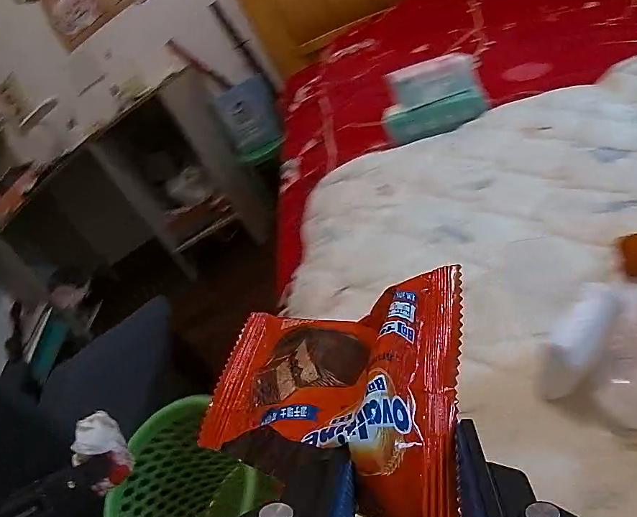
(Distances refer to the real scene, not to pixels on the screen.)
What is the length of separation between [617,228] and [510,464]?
240 millimetres

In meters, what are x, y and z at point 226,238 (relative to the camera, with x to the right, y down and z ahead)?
(-0.383, -0.090, 1.807)

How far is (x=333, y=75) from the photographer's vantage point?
4.056 feet

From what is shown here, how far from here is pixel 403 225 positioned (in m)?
0.452

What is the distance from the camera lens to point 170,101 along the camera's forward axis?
1.478 meters

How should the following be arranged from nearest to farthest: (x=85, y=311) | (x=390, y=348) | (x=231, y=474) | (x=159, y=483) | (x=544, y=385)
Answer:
1. (x=390, y=348)
2. (x=544, y=385)
3. (x=159, y=483)
4. (x=231, y=474)
5. (x=85, y=311)

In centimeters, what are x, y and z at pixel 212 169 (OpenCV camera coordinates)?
(-40.9, -34.1, 163.8)

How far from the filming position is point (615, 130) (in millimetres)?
433

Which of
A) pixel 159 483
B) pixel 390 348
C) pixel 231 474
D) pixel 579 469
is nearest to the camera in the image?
pixel 390 348

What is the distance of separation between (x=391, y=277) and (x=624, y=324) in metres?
0.202

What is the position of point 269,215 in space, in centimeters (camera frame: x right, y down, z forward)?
(-21.7, -18.7, 192.1)

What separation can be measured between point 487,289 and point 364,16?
1.631 metres

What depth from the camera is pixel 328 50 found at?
1540 millimetres

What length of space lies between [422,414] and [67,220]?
8.489 ft

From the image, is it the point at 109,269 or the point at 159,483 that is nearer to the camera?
the point at 159,483

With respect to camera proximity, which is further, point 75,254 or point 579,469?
point 75,254

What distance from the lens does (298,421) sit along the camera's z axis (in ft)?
0.335

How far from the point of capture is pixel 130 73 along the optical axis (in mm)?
1815

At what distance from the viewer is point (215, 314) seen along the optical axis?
63.00 inches

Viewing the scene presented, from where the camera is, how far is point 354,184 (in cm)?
58.7

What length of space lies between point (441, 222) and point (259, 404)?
35.7 centimetres

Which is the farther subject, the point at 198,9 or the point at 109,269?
the point at 109,269
